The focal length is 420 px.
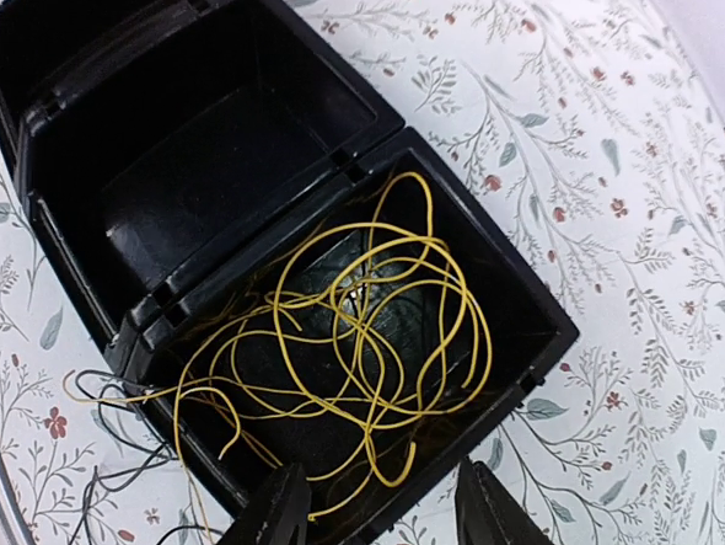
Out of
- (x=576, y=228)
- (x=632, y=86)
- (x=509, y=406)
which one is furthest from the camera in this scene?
(x=632, y=86)

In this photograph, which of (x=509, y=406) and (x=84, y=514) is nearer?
(x=509, y=406)

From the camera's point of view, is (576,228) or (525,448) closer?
(525,448)

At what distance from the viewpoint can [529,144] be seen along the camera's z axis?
27.1 centimetres

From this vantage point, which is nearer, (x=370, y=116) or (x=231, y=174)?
(x=370, y=116)

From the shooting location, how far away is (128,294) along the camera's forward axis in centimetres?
21.5

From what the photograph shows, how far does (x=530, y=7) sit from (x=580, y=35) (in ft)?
0.176

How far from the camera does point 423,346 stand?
0.232 metres

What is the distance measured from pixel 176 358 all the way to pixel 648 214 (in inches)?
13.30

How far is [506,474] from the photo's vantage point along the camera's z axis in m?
0.229

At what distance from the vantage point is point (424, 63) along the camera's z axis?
271 millimetres

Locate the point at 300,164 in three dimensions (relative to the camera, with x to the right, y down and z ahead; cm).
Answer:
(-3.7, -6.4, 24.2)

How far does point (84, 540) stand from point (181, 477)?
0.090 metres

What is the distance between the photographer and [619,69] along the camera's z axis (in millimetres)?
304

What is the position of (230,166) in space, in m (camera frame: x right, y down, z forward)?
(-0.079, -0.063, 0.236)

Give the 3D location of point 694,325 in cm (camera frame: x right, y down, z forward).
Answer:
(27.3, 4.5, 26.8)

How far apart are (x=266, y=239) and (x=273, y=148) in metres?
0.108

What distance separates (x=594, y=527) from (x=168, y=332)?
0.297 m

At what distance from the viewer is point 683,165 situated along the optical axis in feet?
0.970

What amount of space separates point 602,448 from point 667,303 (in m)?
0.125

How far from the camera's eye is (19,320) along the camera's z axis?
0.204m

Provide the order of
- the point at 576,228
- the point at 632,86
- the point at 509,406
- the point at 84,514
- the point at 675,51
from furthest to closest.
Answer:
the point at 675,51 > the point at 632,86 > the point at 576,228 > the point at 84,514 > the point at 509,406

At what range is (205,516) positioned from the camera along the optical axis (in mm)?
202
